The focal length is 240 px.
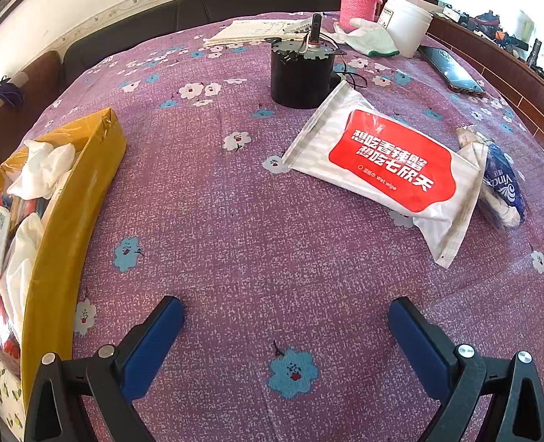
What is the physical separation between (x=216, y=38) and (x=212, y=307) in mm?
474

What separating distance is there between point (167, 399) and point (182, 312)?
0.047 meters

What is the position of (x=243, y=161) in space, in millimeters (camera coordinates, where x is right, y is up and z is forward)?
(-20, 42, 167)

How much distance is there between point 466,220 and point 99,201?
0.242 m

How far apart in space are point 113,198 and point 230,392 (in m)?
0.155

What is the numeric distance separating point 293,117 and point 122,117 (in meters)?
0.195

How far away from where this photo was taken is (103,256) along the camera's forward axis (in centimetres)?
13.1

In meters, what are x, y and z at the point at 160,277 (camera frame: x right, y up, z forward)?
(-0.062, -0.031, 0.122)

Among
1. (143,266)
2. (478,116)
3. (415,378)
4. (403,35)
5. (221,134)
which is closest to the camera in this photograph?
(415,378)

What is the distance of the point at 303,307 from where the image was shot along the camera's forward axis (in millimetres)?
110

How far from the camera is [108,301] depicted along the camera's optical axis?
11.4 cm

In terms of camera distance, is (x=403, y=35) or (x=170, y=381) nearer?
(x=170, y=381)

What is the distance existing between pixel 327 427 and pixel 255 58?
1.249 ft

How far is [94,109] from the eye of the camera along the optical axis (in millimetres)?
252

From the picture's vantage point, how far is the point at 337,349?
0.098 m

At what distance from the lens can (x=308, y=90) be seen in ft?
0.625

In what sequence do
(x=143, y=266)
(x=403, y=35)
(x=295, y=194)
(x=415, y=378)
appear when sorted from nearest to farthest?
1. (x=415, y=378)
2. (x=143, y=266)
3. (x=295, y=194)
4. (x=403, y=35)

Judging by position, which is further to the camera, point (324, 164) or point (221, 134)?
point (221, 134)

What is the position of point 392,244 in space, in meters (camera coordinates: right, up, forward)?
(0.068, -0.013, 0.125)

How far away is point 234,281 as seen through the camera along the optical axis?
4.71 inches

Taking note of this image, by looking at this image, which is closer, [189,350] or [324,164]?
[189,350]

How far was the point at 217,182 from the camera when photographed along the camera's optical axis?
15.7 cm

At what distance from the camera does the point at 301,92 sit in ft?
0.630
